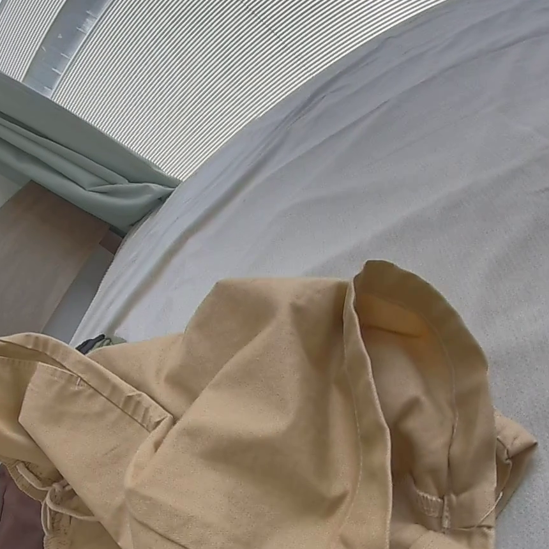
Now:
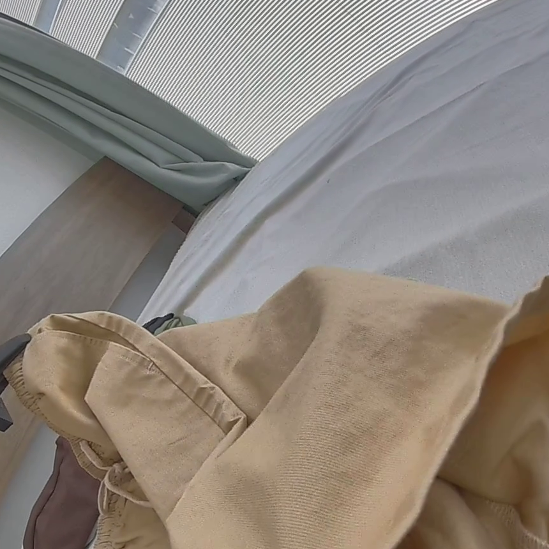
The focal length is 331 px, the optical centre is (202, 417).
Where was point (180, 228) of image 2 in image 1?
[107, 250]
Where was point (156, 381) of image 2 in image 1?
[85, 395]
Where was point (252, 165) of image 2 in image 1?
[176, 185]
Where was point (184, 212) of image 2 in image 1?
[111, 234]
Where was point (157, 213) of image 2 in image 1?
[83, 236]
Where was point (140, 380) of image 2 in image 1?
[70, 396]
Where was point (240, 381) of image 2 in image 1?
[171, 389]
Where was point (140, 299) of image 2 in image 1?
[71, 322]
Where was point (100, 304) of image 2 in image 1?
[30, 328]
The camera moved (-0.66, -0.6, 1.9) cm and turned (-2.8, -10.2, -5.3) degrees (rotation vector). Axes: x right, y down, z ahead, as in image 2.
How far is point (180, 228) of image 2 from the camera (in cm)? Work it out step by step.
Match in image 1: (107, 250)
Lens distortion: too large to triangulate
Estimated depth ≈ 129.4 cm
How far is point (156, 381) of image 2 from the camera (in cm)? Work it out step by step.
Match in image 1: (85, 395)
Lens distortion: small
Corrected for the turn = (85, 395) rotated by (2.8, 10.2, 5.3) degrees = (151, 372)
Parallax in y = 372 - 381 = -9 px, too small to triangulate
Estimated depth ≈ 24.1 cm
